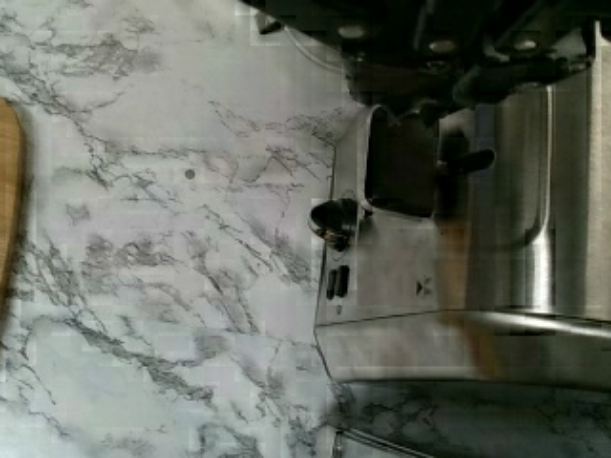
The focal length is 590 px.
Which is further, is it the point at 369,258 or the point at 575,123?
the point at 369,258

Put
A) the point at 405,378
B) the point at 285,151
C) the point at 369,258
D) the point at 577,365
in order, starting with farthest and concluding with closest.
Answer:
the point at 285,151, the point at 369,258, the point at 405,378, the point at 577,365

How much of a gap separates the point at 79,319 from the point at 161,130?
11.5 centimetres

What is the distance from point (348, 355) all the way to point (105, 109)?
0.19 meters

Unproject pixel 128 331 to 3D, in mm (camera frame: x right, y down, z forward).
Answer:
(-95, 55, 319)

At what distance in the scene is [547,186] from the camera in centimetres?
19.2

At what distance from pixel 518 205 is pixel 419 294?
50 millimetres

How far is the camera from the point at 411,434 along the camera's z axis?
13.94 inches

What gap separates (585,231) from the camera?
191 mm

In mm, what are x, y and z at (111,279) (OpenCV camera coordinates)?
(-105, 27, 322)

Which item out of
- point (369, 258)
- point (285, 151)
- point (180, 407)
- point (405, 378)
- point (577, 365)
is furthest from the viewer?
point (285, 151)

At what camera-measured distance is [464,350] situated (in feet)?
0.67

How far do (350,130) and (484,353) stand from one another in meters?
0.17

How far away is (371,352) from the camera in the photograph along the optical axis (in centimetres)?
26.2

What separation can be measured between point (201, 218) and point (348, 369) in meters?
0.12

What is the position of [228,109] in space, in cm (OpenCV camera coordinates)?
(-4.7, -7.3, 35.8)

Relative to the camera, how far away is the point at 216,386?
32.6 centimetres

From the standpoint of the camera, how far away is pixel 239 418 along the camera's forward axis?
326 mm

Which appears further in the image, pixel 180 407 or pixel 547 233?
pixel 180 407

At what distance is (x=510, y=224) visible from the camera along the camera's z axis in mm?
195

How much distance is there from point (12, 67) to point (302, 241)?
190mm

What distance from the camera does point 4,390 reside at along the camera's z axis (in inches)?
11.69

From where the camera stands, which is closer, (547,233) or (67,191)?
(547,233)
